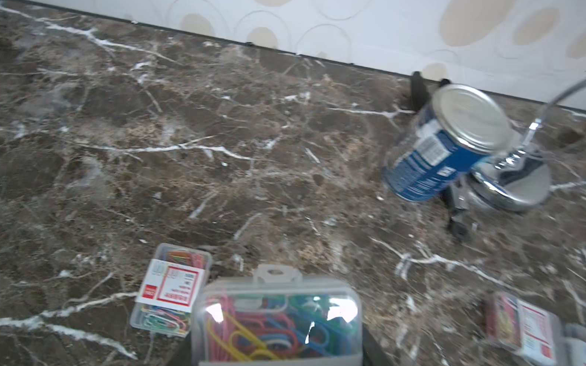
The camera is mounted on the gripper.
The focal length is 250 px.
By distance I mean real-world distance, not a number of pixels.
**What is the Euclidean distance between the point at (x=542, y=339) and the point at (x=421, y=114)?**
25.5 centimeters.

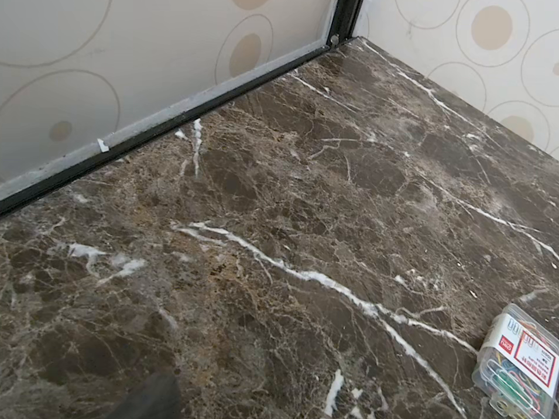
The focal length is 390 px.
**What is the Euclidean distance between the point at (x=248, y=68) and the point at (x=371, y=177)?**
24.0 centimeters.

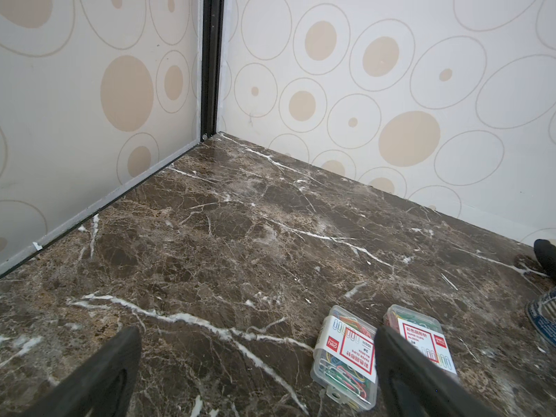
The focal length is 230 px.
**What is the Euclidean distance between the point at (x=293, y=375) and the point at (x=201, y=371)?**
8.3 centimeters.

